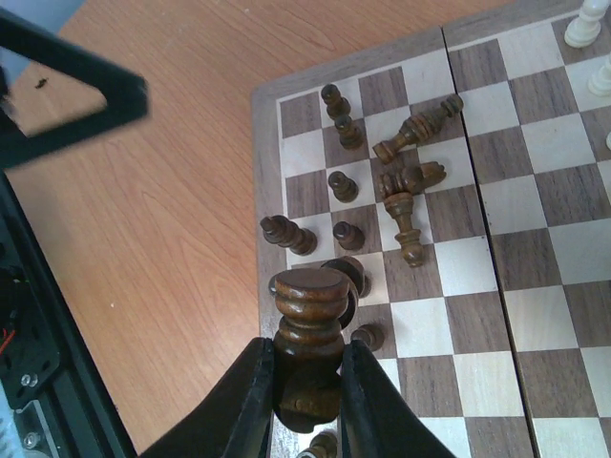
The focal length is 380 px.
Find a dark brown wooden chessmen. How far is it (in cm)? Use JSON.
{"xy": [281, 231], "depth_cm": 19.9}
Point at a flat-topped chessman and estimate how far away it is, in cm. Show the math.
Location: (421, 126)
Edge pixels: (376, 153), (462, 101)
Span in the image = sqrt((462 - 376)^2 + (153 - 101)^2) = 100 px
Actual span: about 5.7 cm
Distance = focal length * actual span / span in the image = 380 * 5.7 / 100 = 21.7 cm
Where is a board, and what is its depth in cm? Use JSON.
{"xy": [495, 352], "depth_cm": 19.1}
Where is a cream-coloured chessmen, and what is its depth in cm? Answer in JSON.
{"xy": [582, 32], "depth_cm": 20.5}
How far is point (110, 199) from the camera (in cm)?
35.2
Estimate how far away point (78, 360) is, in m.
0.323
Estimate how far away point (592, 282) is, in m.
0.183
